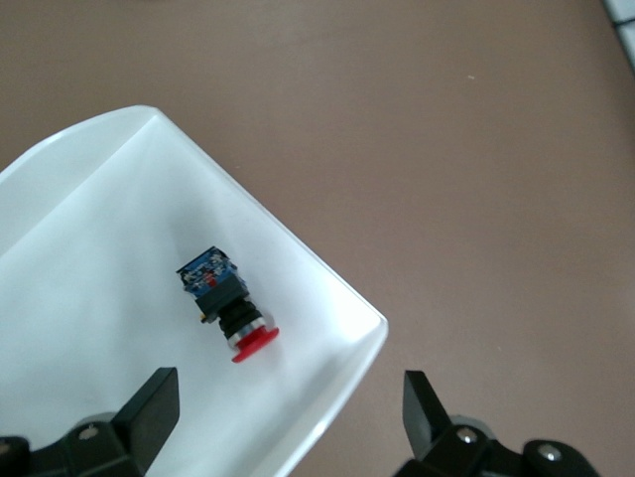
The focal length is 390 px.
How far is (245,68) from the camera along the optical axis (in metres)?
0.466

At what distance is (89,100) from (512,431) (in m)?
0.615

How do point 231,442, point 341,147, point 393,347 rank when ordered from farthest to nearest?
point 341,147, point 393,347, point 231,442

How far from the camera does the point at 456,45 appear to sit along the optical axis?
0.474 metres

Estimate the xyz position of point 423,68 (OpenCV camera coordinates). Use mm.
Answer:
(127, -211, 469)

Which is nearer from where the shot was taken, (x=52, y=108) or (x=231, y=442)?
(x=231, y=442)

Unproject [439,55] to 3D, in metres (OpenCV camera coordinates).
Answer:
(0.147, -0.229, 0.472)

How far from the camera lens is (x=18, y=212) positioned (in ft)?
0.897

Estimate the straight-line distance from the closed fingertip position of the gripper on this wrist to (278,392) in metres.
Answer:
0.131

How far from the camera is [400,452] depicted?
16.08 inches

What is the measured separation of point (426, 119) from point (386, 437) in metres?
0.364

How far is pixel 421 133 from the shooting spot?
457 millimetres

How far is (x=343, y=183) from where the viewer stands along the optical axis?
448mm

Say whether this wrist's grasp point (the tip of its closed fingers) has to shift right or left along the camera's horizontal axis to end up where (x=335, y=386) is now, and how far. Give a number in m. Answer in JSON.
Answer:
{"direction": "right", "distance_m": 0.022}

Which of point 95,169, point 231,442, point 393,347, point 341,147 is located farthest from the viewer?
point 341,147

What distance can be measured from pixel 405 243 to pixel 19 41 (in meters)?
0.528

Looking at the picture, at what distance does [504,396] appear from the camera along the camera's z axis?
0.417m

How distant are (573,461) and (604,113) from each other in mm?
512

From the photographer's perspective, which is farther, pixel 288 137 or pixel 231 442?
pixel 288 137

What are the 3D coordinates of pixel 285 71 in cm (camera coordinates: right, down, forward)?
(-4.2, -20.6, 46.7)

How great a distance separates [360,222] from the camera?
1.449 feet

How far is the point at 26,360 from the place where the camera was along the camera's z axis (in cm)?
28.5

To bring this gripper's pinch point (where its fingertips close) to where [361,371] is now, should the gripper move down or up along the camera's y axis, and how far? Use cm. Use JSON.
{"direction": "down", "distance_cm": 3.1}

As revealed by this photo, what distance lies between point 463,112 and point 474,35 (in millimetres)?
106

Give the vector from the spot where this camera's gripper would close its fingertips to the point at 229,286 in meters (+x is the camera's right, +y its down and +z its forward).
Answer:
(-0.052, -0.027, 0.105)

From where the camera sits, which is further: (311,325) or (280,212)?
(280,212)

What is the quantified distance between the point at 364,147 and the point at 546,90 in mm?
237
